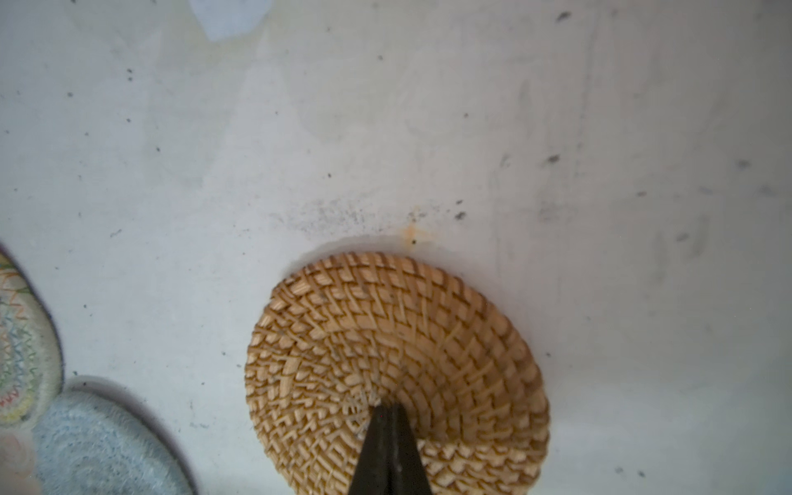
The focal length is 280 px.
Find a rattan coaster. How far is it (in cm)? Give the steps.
Position in the image: (372, 328)
Opposite edges: (245, 373), (540, 373)
Apparent size = 540 - 245 = 295 px
True size ≈ 10.3 cm
Depth = focal length · true size / apparent size = 280 · 10.3 / 295 = 9.8 cm
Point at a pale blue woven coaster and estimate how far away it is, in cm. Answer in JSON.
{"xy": [97, 451], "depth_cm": 13.8}
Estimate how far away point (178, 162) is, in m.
0.100
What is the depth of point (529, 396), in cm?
8.4
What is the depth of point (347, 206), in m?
0.089
